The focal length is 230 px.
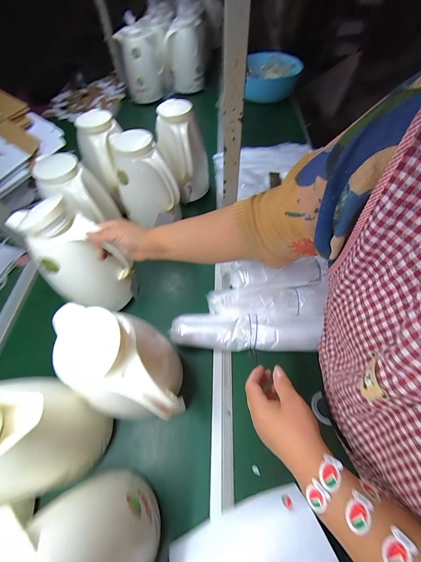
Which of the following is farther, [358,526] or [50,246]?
[50,246]

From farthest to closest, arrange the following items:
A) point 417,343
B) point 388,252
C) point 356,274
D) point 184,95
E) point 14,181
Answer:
point 184,95 → point 14,181 → point 356,274 → point 388,252 → point 417,343

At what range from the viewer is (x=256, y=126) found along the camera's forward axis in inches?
54.03

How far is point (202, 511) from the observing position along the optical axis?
43.4cm

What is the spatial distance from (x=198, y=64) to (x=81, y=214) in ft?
4.598

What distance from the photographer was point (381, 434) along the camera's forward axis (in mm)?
256

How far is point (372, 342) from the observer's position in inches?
10.10

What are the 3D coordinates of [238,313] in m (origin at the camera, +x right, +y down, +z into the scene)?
(0.064, 0.075, 0.533)

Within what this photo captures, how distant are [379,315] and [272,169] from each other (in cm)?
76.2

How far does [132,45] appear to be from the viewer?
1122mm

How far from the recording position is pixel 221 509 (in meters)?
0.395

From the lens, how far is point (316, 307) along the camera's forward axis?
0.532 m

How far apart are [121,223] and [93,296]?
0.195 m

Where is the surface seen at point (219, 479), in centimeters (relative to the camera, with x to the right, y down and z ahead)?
(1.6, 35.9, 42.4)

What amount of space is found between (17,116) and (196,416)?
101.7 centimetres

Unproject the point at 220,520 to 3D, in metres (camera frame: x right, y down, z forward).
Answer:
(0.017, 0.391, 0.384)

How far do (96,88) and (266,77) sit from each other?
96.0cm

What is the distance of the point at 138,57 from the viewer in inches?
44.85

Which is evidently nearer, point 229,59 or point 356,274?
point 356,274

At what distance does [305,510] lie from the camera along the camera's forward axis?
0.366 meters

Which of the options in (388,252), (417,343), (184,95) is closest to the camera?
(417,343)

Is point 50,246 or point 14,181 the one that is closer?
point 50,246

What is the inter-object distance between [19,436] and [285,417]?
0.984 feet
